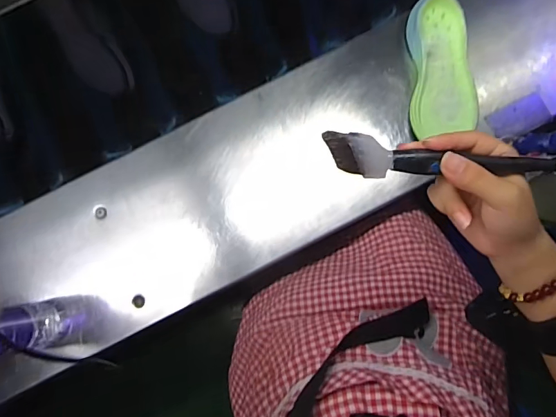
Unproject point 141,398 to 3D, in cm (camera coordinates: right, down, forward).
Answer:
(-35.0, 49.2, 114.0)

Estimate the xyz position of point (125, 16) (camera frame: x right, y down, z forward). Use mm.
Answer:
(-239, -303, 696)

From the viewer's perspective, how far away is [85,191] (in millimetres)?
651

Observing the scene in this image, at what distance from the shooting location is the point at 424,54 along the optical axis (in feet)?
1.898

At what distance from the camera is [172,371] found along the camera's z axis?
1202mm

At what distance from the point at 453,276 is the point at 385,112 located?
0.842 ft

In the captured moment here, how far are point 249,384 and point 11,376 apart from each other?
31.6 centimetres

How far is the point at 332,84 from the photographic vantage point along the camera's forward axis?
0.626m

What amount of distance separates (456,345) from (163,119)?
1.790 ft

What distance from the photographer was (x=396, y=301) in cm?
56.6

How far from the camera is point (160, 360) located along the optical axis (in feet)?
3.889

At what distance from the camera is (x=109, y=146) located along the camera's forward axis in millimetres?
704

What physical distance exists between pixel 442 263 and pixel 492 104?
24.1 cm

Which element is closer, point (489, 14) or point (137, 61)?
point (489, 14)

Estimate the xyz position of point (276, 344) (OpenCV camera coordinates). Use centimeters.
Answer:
(-0.1, 18.0, 56.8)

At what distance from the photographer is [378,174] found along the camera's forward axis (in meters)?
0.319

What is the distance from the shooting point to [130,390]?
1.128m

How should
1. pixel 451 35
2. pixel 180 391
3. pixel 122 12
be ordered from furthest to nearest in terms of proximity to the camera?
pixel 180 391
pixel 122 12
pixel 451 35

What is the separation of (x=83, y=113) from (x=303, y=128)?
36.3cm

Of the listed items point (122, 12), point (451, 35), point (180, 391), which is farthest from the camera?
point (180, 391)

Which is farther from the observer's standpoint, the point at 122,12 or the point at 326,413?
the point at 122,12

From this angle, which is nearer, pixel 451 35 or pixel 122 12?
pixel 451 35

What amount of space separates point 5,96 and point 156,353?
74.1 centimetres
